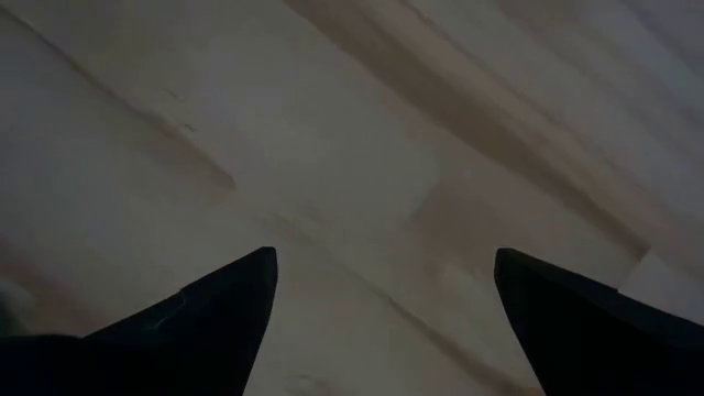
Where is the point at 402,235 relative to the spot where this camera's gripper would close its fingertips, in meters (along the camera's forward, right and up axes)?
(0.132, 0.020, -0.006)

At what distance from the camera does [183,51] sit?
226mm

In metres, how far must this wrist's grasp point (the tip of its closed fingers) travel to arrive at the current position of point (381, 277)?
0.138

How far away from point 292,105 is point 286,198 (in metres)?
0.061

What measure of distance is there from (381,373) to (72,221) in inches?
9.03

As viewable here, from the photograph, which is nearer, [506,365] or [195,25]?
[195,25]

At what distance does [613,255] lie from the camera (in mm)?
250

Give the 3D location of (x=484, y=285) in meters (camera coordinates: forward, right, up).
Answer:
(0.246, 0.089, -0.060)

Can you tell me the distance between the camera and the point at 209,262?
236mm

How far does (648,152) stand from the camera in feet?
0.809

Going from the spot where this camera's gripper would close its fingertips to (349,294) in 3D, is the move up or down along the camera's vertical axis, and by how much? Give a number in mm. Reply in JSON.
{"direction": "down", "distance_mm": 46}

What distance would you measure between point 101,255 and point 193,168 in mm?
83

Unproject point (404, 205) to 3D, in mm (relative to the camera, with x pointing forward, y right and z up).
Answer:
(240, 32, -4)

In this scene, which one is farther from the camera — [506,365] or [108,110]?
[506,365]

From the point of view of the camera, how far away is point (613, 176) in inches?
9.70

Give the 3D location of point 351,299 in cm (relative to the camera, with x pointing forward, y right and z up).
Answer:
(24.2, -0.3, -6.8)

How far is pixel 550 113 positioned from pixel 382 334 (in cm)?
19.0

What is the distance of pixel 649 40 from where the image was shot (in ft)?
0.793

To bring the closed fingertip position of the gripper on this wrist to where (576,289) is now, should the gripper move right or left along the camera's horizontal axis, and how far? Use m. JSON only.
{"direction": "right", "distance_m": 0.037}

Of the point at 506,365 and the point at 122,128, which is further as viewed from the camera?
the point at 506,365

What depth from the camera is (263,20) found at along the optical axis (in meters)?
0.228

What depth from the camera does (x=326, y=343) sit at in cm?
24.3

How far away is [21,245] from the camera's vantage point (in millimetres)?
229

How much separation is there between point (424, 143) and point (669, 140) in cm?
17.4

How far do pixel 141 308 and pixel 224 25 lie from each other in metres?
0.193
